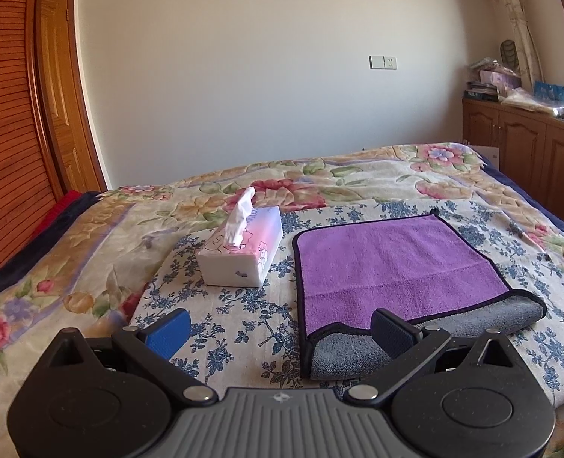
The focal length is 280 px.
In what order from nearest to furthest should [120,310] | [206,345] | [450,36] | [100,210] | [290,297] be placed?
[206,345]
[290,297]
[120,310]
[100,210]
[450,36]

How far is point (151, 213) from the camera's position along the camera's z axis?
0.748 meters

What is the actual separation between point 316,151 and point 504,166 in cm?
118.1

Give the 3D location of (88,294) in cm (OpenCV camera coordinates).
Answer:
(-37.3, 12.1, 43.4)

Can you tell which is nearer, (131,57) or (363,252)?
(363,252)

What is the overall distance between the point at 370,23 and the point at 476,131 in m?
0.959

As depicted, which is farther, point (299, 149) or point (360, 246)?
point (299, 149)

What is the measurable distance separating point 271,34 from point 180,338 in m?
1.720

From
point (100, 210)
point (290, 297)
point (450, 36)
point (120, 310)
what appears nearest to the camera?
point (290, 297)

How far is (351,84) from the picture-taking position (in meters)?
1.496

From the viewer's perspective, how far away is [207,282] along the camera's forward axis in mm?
394

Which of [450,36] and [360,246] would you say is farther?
[450,36]

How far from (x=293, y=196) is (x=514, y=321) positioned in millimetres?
598

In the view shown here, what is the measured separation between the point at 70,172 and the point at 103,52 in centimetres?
83.8

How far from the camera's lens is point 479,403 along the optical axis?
1.77 inches

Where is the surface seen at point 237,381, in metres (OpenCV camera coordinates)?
(-0.044, 0.149, 0.243)

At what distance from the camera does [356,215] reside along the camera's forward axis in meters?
0.541

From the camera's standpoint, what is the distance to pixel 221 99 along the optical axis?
1.536 meters

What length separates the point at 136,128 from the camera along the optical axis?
5.201 ft

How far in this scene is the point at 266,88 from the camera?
151.4cm

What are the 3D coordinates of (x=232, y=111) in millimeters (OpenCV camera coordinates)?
(-299, -714, 1575)

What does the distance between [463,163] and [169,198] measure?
1.005m

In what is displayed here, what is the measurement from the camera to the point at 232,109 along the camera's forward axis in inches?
61.82
